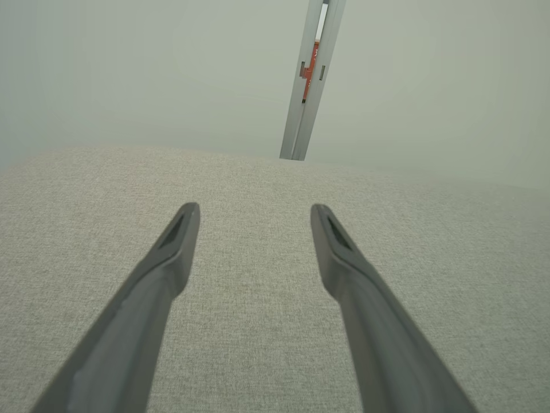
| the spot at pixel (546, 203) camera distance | 21.5 in |
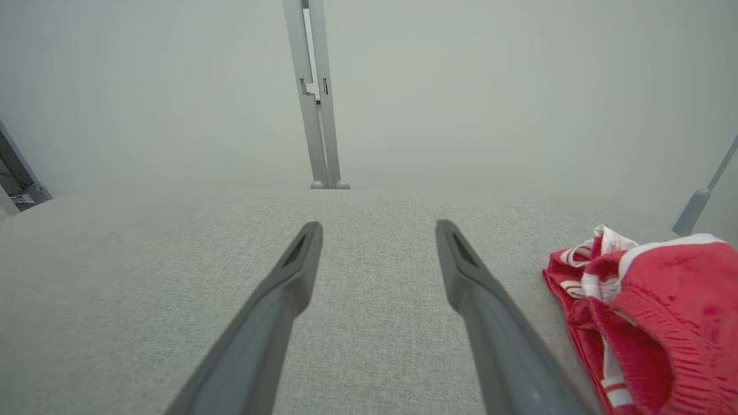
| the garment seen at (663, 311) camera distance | 5.6 in |
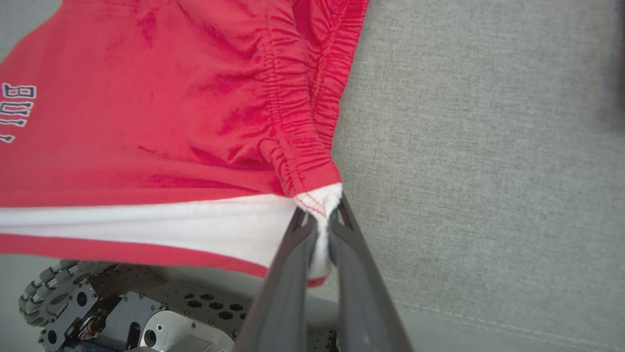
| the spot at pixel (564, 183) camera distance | 4.8 in |
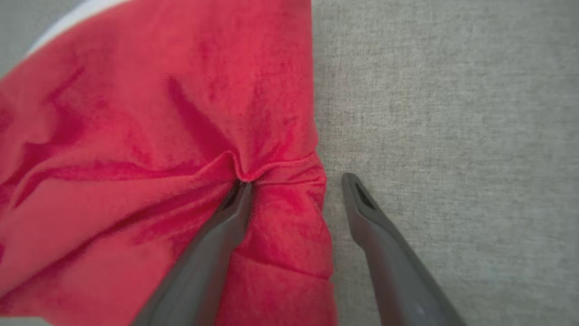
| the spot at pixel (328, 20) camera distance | 4.4 in |
